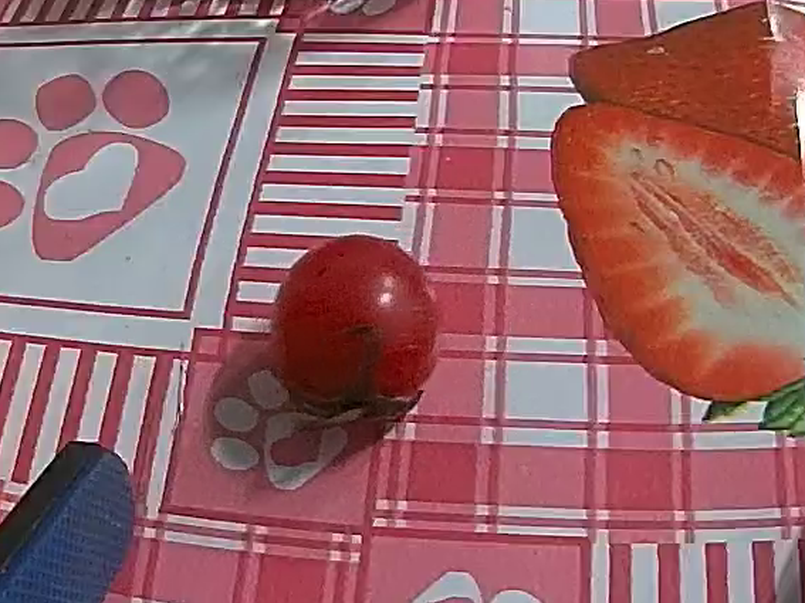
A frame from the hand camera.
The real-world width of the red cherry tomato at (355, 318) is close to 0.022 m.
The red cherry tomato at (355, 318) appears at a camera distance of 0.110 m.
